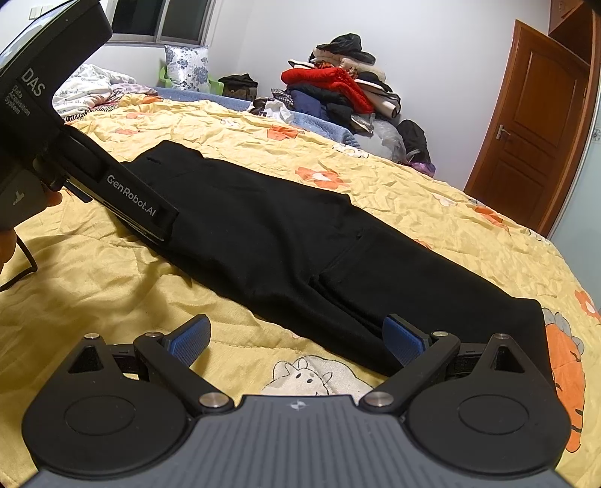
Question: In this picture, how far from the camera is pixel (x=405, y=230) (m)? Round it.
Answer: 0.38 m.

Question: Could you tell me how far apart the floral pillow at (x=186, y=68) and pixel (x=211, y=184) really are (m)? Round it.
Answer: 2.32 m.

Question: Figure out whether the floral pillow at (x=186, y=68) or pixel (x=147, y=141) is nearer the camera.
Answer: Pixel (x=147, y=141).

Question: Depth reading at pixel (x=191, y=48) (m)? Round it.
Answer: 1.88 m.

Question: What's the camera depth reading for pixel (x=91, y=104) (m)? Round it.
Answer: 0.79 m.

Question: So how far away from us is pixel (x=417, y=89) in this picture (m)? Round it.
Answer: 2.03 m.

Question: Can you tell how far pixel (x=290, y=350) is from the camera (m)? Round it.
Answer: 0.17 m.

